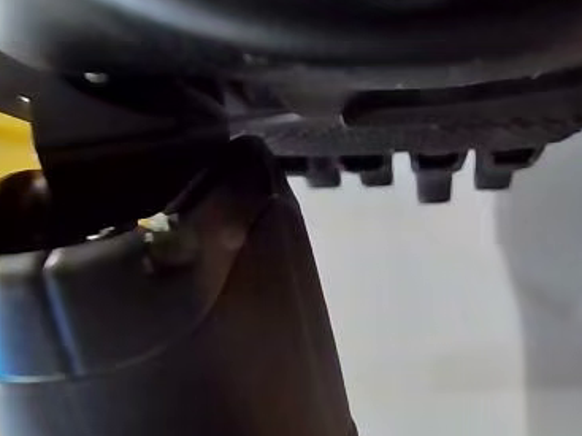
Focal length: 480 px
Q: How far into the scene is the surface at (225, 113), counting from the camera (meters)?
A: 0.065 meters
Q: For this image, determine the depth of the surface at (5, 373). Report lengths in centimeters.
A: 7.2 centimeters
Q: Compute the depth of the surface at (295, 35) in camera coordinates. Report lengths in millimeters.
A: 50 millimeters
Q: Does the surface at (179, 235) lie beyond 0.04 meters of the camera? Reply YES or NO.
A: YES
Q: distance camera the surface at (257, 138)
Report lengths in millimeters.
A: 67 millimeters
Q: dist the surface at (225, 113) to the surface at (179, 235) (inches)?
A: 0.7 inches
